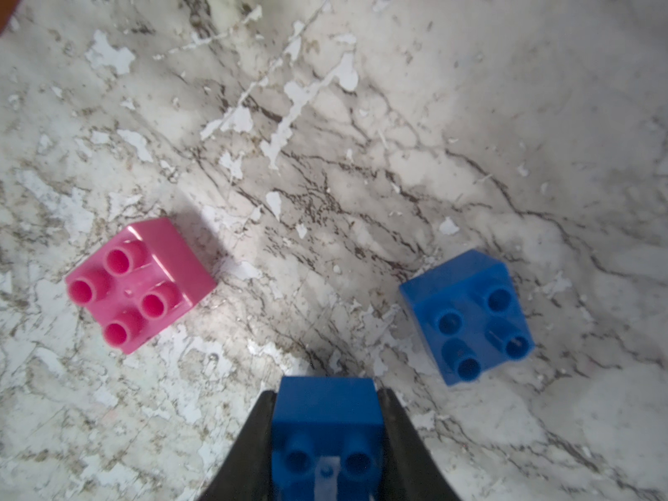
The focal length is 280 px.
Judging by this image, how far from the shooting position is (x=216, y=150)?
0.100m

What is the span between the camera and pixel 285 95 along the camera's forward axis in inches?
3.83

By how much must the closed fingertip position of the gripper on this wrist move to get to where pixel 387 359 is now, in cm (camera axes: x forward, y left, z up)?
(2.3, -2.6, 0.8)

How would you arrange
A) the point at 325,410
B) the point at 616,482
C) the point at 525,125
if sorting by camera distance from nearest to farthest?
the point at 325,410, the point at 525,125, the point at 616,482

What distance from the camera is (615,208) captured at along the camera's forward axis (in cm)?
10.9

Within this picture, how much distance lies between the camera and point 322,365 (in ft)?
0.386

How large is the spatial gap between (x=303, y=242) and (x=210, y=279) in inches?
1.53

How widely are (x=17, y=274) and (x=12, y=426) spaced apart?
0.069 metres

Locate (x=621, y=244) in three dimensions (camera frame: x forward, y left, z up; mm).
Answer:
(112, -108, 2)

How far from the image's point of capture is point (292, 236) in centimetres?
10.7

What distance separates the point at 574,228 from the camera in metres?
0.110

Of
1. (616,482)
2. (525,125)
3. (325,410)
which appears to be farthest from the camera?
(616,482)

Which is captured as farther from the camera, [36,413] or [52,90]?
[36,413]

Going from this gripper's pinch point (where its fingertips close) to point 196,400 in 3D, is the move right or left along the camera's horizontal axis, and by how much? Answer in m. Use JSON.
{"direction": "left", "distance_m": 0.056}

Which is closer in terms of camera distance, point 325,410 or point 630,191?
point 325,410

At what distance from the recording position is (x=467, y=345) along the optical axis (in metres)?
0.095

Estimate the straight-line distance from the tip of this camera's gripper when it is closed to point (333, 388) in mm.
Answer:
11

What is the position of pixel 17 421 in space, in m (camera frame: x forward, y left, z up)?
(0.119, 0.143, -0.072)

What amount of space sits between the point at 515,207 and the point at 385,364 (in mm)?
75

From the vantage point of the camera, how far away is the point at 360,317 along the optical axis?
0.114 metres

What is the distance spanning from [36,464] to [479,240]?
21.6 cm

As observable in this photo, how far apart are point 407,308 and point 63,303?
0.139m

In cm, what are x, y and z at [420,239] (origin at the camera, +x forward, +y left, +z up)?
(10.9, -3.2, 0.4)

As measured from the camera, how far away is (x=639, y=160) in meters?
0.106

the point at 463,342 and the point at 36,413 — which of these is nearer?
the point at 463,342

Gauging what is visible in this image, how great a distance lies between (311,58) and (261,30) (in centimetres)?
1.9

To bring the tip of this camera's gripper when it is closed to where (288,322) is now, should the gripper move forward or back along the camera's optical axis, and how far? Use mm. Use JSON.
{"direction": "forward", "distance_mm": 18}
